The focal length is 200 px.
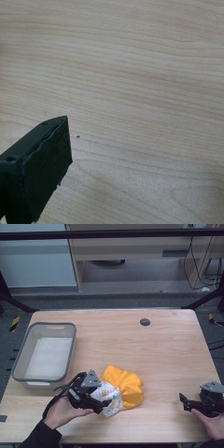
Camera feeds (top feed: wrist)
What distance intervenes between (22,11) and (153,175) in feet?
0.724

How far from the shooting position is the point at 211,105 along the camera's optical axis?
0.430 ft

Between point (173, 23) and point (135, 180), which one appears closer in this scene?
point (135, 180)

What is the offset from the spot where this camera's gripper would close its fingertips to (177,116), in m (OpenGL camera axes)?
(0.020, 0.004, -0.021)

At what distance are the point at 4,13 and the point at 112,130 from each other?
0.192 metres

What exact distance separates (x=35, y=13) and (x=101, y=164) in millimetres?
185

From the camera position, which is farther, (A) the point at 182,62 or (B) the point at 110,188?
(A) the point at 182,62

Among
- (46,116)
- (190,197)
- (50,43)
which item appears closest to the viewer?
(190,197)

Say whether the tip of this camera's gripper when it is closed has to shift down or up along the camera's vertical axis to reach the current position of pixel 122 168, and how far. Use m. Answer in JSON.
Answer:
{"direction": "down", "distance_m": 0.027}

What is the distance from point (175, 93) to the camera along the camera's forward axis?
141 mm

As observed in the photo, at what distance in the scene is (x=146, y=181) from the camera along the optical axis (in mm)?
112

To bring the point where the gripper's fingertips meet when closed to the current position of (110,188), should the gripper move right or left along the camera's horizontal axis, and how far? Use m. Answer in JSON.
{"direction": "left", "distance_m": 0.025}

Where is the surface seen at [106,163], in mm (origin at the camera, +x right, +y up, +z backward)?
(-3, -31, -122)

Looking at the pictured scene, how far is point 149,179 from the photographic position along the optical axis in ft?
0.369

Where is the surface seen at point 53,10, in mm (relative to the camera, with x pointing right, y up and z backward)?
(-61, 108, -224)

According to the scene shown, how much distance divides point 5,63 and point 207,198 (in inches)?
7.35

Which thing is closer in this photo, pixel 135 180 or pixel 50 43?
pixel 135 180

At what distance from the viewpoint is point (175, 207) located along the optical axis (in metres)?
0.102

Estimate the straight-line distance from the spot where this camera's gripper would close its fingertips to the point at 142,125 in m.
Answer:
0.022

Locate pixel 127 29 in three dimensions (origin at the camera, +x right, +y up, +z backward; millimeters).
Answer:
(15, 78, -190)

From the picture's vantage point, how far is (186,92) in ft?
0.459

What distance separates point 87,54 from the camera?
17.8 centimetres

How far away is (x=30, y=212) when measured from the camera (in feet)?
0.217

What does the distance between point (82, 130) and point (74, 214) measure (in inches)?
1.97

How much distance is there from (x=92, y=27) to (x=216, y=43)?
116 millimetres

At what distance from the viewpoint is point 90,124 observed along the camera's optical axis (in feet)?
0.455

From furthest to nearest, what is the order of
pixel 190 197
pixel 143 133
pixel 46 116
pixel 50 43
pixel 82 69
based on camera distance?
pixel 50 43 > pixel 82 69 > pixel 46 116 > pixel 143 133 > pixel 190 197
